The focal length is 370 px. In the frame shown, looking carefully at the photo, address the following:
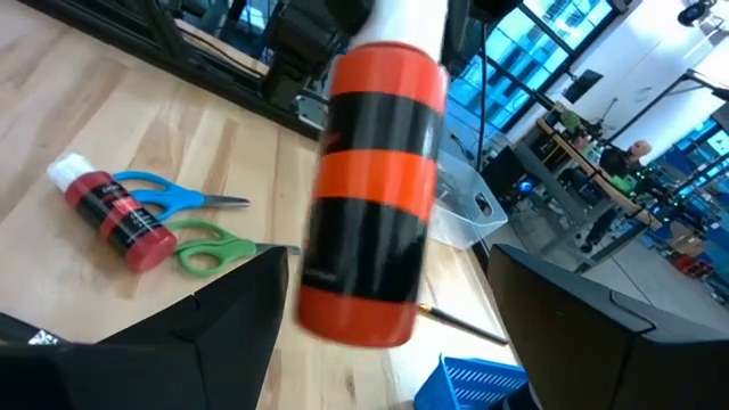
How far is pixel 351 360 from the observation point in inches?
12.52

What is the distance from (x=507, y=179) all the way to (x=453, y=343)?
322.4cm

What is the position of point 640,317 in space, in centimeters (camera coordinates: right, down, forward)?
(4.8, 2.0, 6.4)

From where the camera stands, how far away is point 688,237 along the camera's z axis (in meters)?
4.002

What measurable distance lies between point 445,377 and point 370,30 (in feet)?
0.890

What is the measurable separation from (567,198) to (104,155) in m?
3.288

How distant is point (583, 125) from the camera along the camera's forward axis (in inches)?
131.22

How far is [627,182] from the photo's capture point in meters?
3.089

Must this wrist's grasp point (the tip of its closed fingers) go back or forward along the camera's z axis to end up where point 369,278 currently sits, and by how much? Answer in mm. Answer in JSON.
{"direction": "back", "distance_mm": 22}

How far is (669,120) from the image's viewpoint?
11.453 feet

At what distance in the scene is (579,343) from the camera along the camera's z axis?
7.1 cm

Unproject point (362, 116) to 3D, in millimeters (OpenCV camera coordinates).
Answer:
(0, -21, 92)

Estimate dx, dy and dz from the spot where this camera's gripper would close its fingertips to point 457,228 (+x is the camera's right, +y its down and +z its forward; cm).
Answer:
(12.8, 2.0, 43.8)

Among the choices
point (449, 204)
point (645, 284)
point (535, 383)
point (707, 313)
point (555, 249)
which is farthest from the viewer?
point (707, 313)

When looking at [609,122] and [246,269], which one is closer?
[246,269]

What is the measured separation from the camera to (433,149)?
0.096 metres

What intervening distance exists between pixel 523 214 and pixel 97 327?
11.727 feet

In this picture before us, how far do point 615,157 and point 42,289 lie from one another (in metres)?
3.780

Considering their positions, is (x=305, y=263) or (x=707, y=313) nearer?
(x=305, y=263)

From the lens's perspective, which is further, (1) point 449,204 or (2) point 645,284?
(2) point 645,284

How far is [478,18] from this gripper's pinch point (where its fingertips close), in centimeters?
15.7

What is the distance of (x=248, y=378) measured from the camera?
0.079 m

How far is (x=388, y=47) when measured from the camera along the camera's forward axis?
0.304 feet

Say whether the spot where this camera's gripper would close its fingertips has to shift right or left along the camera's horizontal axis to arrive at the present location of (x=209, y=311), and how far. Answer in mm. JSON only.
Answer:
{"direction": "left", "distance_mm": 38}

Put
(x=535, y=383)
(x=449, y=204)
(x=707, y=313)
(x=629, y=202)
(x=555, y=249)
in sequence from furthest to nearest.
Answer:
(x=707, y=313)
(x=555, y=249)
(x=629, y=202)
(x=449, y=204)
(x=535, y=383)

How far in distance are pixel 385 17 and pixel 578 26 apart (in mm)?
5110

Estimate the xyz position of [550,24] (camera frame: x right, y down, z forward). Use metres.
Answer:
(2.141, -2.023, 4.208)
